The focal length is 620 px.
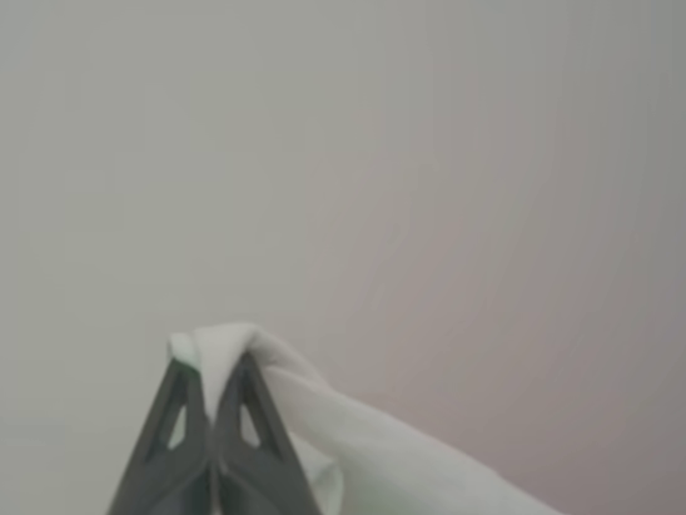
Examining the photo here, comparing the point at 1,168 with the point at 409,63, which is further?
the point at 409,63

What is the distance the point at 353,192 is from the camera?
0.335 meters

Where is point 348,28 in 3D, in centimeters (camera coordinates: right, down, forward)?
(0.2, -11.9, 32.3)

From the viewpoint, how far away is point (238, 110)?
30.9cm

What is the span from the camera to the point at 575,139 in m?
0.372

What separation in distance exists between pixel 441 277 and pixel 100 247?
0.586 ft

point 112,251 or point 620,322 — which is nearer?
point 112,251

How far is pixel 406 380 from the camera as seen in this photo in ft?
1.059

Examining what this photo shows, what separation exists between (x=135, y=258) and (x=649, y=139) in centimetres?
29.8

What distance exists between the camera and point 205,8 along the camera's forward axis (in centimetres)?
29.6

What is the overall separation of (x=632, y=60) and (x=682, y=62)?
0.102ft

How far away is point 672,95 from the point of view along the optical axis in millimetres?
386

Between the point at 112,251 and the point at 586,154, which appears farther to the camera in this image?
the point at 586,154

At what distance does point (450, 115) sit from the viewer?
350 mm

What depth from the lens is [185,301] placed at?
0.948 ft

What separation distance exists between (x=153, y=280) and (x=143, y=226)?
2.8 cm

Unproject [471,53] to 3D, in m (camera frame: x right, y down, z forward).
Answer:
(0.066, -0.109, 0.346)

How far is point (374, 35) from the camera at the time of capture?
0.328 m

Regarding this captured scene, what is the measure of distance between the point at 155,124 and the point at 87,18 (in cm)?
6.0

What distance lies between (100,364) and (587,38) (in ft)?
1.018

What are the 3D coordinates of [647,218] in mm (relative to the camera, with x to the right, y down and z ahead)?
(171, -22, 387)
